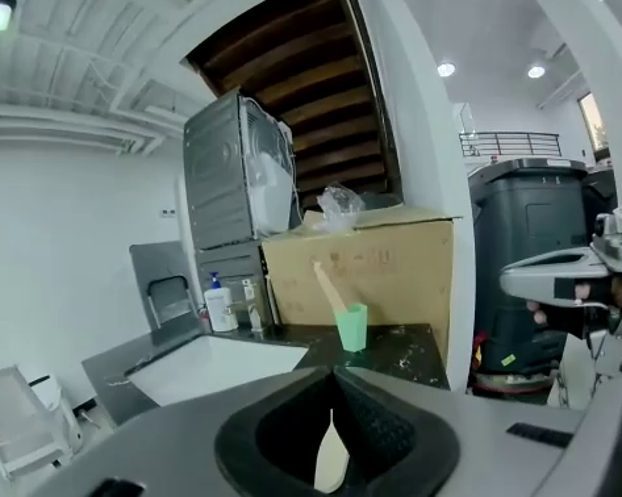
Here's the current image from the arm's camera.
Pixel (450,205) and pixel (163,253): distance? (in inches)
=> About 101.0 in
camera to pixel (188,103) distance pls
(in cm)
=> About 163.4 cm
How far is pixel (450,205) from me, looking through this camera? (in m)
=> About 0.559 m
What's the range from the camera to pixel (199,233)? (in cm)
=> About 107.9 cm
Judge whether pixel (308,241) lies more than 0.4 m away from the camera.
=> Yes
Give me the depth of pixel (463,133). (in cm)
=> About 476.6 cm
